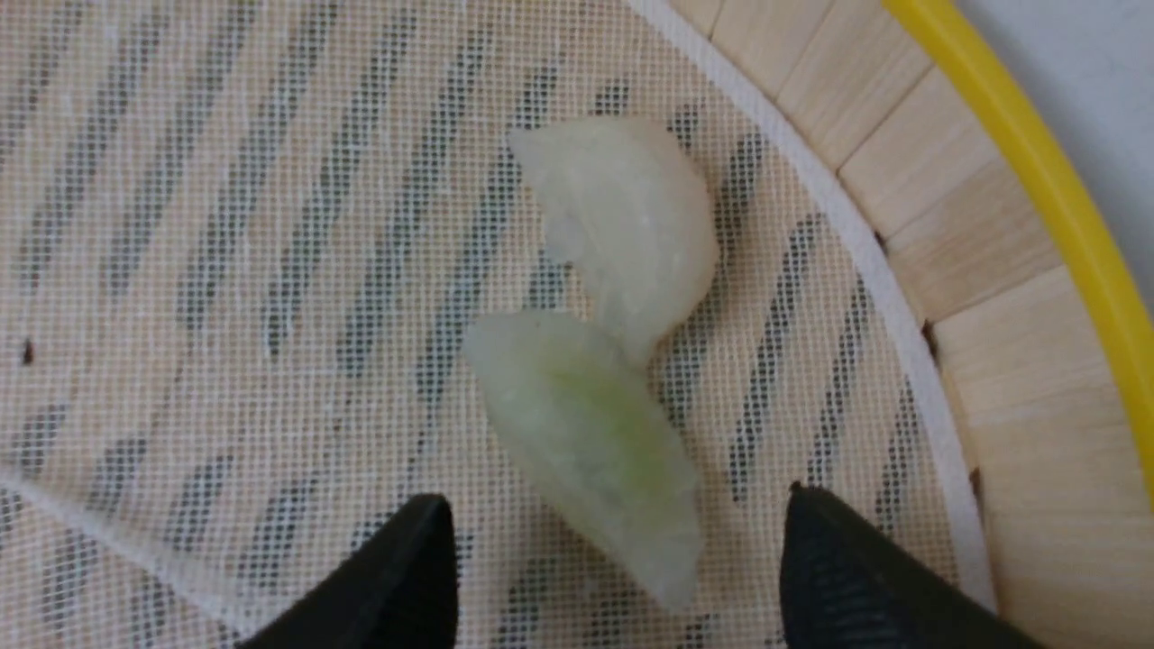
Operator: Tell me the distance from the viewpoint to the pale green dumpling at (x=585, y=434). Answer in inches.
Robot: 5.3 inches
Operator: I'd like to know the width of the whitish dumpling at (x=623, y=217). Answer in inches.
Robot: 1.2 inches
